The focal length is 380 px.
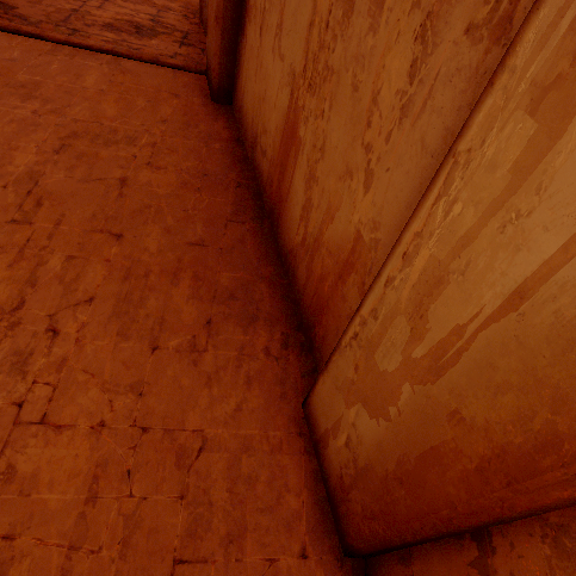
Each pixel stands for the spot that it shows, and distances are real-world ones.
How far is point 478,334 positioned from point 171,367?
243 centimetres

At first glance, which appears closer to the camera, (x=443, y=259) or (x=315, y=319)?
(x=443, y=259)

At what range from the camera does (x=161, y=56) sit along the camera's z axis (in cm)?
607

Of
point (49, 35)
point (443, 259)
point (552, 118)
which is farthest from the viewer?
point (49, 35)

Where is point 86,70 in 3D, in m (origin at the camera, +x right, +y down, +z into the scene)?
(-2.88, -3.13, 5.42)

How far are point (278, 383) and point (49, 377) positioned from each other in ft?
5.41

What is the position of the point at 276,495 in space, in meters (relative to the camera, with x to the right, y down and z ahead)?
(-0.07, 1.38, 2.69)

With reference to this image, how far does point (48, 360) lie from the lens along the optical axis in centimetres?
294

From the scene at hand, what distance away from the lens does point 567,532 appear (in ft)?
3.76

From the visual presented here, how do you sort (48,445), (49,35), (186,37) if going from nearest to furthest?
1. (48,445)
2. (49,35)
3. (186,37)

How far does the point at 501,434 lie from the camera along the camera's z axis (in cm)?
120

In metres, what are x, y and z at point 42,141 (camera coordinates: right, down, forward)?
(-2.75, -1.67, 4.35)

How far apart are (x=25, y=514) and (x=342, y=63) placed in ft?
10.9

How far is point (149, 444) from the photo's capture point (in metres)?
2.74

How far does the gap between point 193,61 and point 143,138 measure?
251cm

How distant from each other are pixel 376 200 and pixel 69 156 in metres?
3.75

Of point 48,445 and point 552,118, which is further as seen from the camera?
point 48,445

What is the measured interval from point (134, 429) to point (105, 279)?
1353 millimetres

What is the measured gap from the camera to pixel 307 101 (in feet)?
9.64

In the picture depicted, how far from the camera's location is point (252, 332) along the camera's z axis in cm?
340

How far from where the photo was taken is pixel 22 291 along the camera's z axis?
3224mm

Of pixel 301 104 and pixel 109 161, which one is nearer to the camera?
pixel 301 104

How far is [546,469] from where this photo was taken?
3.48 feet
